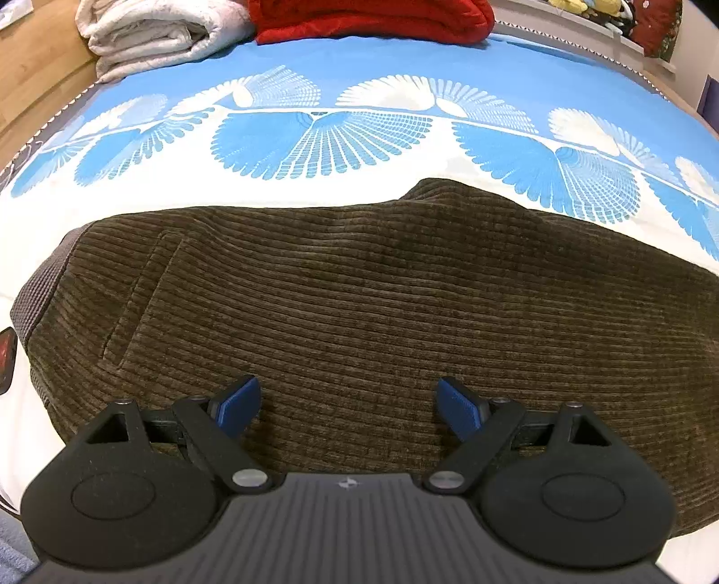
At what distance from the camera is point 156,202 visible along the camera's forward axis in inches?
11.91

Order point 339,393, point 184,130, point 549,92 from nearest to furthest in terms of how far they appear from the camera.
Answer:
point 339,393 < point 184,130 < point 549,92

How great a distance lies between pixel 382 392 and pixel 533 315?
11.5 cm

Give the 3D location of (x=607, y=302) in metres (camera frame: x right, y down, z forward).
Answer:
(0.196, 0.003, 0.202)

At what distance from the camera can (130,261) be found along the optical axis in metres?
0.201

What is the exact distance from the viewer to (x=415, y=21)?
0.561 m

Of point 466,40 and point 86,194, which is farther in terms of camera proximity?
point 466,40

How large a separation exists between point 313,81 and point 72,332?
18.82 inches

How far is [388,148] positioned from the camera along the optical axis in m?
0.331

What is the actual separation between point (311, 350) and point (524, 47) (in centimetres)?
100.4

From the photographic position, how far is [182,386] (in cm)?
17.2

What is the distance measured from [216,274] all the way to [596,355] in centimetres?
26.9

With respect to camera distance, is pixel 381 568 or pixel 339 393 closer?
pixel 381 568

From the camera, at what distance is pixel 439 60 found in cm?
50.9

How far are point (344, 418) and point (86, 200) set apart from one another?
1.409 feet

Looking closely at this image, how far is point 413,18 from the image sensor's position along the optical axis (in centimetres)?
55.5

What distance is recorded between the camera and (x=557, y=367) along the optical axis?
0.181 meters

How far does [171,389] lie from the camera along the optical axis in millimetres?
171

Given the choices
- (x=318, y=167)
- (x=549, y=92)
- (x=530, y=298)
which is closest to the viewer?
(x=530, y=298)

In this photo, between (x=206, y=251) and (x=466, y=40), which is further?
(x=466, y=40)

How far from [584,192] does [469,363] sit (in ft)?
0.875

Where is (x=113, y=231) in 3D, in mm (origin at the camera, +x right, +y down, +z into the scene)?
(-181, -51, 204)

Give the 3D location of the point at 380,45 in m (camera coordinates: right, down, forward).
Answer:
(0.062, -0.548, 0.568)
